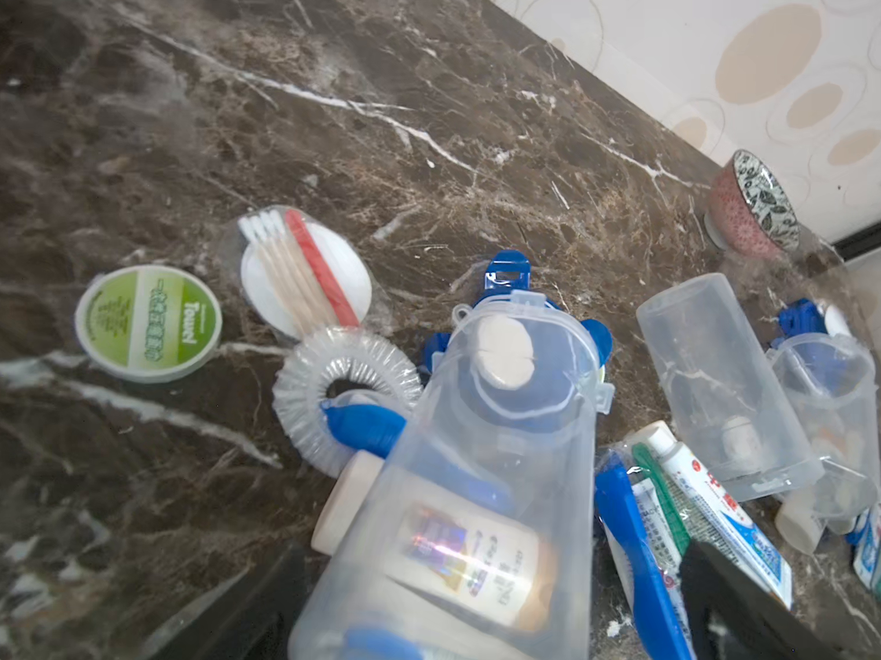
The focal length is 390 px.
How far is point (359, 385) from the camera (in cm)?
19.6
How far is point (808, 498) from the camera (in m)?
0.329
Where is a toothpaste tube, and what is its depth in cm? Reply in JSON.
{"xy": [716, 510], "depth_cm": 21.8}
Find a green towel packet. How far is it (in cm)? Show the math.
Position in the image: (148, 323)
Edge pixels: (134, 265), (163, 382)
Apparent size = √((163 - 134)² + (382 - 265)²) = 121 px
Actual size ≈ 4.8 cm
Distance from the camera = focal length × actual size / apparent size = 390 × 4.8 / 121 = 15.5 cm
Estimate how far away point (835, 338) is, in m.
0.354
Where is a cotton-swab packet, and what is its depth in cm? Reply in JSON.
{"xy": [304, 273], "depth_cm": 19.5}
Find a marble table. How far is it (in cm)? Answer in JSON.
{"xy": [122, 119], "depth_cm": 18.3}
